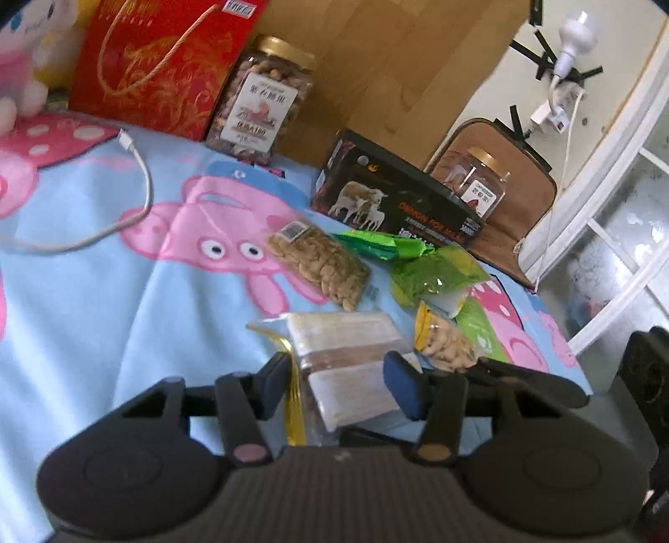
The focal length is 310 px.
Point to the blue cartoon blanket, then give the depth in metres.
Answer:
[104,292], 0.128 metres

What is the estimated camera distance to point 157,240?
174 mm

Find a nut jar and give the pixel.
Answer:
[263,100]

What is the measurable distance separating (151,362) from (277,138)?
306 millimetres

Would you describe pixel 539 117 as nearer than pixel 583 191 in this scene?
Yes

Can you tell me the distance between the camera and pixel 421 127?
0.49 metres

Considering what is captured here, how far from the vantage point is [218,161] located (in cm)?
30.1

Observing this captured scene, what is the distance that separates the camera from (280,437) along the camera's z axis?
129 millimetres

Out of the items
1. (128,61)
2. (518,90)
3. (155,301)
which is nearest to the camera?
(155,301)

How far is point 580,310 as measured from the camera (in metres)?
0.60

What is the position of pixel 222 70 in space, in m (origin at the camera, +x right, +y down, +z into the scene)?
(-0.134, -0.241, 0.265)

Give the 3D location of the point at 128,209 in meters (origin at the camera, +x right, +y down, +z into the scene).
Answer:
(-0.151, -0.054, 0.177)

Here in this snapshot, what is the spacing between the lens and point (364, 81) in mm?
419

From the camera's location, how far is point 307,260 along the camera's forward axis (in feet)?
0.76

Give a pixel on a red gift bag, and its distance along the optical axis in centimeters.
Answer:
(154,62), 22.9 centimeters

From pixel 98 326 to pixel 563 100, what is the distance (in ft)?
2.43

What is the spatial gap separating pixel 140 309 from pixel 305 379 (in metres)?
0.09

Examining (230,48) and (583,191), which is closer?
(230,48)

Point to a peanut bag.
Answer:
[445,344]

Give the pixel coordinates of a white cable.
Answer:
(148,188)

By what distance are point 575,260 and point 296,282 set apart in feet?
2.52

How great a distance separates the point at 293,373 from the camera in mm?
135

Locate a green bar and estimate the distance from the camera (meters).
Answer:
(376, 244), 0.277 meters
